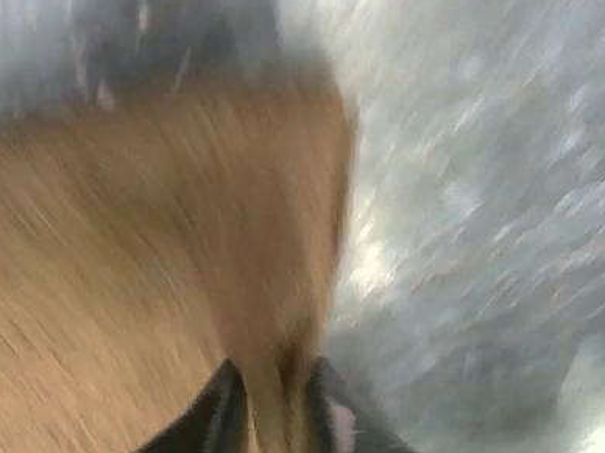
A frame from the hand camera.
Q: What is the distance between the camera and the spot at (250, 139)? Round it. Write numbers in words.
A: thirteen centimetres
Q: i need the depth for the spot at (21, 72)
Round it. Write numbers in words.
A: eleven centimetres
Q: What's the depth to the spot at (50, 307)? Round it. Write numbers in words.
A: fourteen centimetres
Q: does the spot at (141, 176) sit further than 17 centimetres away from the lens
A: no
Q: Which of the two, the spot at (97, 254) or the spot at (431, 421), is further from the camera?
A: the spot at (431, 421)
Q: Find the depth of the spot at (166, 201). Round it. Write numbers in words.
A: thirteen centimetres
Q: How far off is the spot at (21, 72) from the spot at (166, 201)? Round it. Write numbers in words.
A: three centimetres
